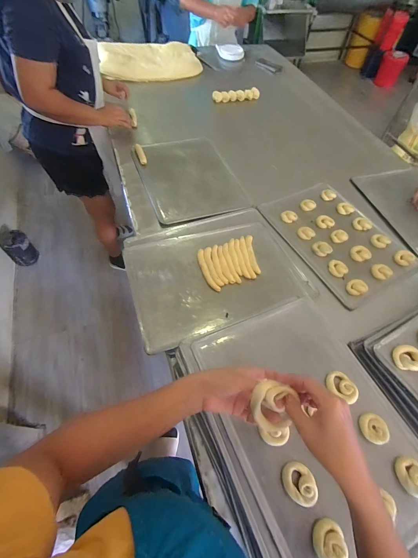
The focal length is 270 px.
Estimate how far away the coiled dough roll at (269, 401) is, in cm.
38.5
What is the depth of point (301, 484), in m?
0.451
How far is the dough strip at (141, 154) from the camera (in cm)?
102.7
